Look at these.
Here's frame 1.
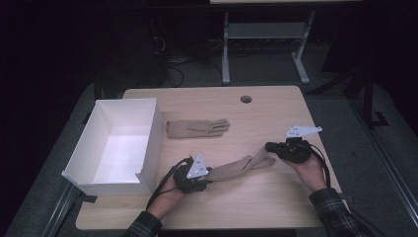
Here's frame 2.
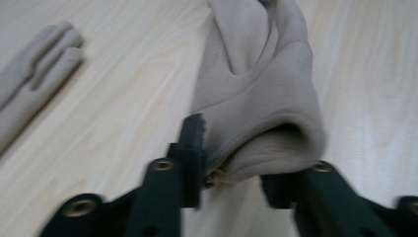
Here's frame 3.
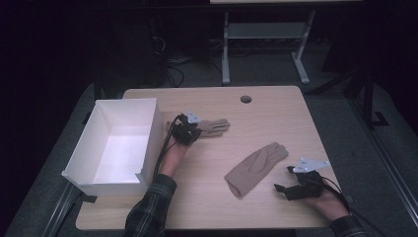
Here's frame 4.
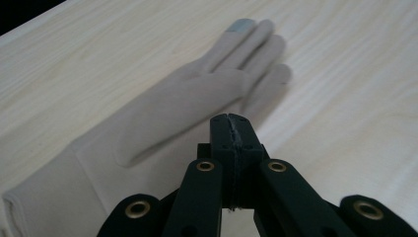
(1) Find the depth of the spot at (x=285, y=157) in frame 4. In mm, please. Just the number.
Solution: 147
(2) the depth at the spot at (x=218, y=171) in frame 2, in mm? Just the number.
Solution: 96
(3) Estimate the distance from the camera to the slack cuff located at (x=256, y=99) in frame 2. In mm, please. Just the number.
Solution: 86
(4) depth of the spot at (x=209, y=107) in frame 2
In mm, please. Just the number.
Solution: 148
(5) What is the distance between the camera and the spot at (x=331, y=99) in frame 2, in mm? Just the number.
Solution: 151
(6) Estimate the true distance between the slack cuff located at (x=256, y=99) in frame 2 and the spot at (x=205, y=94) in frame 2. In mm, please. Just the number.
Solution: 80
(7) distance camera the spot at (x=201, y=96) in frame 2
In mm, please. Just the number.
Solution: 163
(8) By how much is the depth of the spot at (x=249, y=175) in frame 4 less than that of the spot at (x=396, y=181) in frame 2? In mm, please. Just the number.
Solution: 40
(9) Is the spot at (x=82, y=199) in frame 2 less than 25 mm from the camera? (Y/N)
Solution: N
